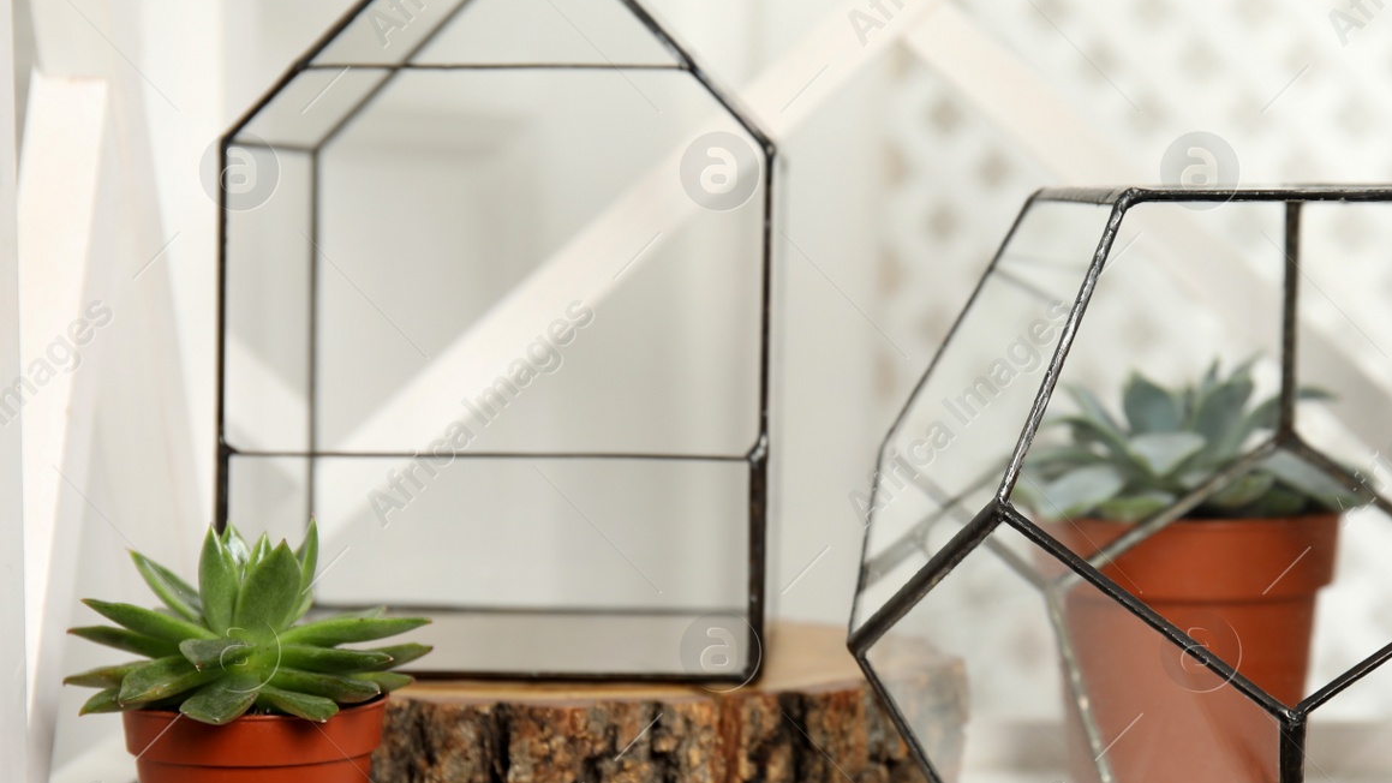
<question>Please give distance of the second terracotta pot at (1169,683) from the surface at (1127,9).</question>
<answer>I'd say 0.315 meters.</answer>
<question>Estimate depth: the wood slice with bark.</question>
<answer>The depth is 0.563 meters.</answer>
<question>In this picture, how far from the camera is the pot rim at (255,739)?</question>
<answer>I'd estimate 0.506 meters.</answer>
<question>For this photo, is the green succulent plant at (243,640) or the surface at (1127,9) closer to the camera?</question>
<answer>The green succulent plant at (243,640) is nearer.</answer>
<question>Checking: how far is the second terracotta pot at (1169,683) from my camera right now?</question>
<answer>The camera is 0.528 meters from the second terracotta pot at (1169,683).</answer>
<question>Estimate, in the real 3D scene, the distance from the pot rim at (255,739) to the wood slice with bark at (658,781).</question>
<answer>0.099 meters or so.</answer>
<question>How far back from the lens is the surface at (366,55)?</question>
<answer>0.638 meters, roughly.</answer>
